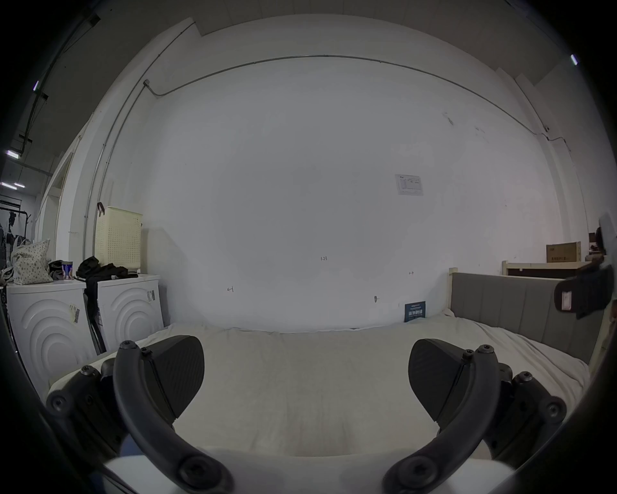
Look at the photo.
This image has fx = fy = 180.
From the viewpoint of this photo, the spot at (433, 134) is 1.197 meters away.
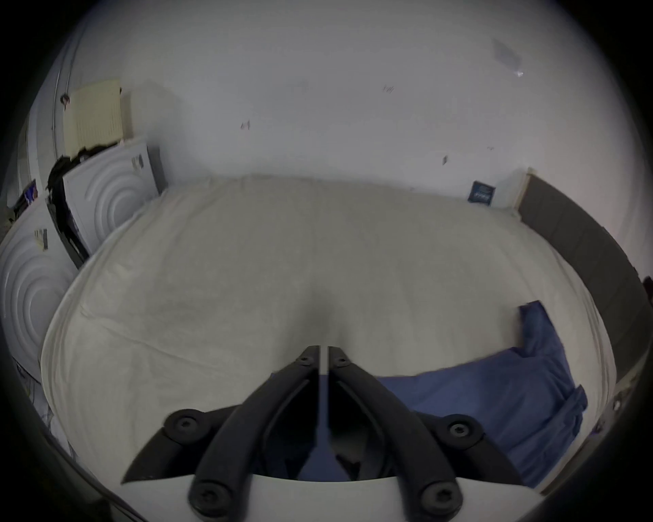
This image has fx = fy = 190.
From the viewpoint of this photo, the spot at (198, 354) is 0.216 meters away.
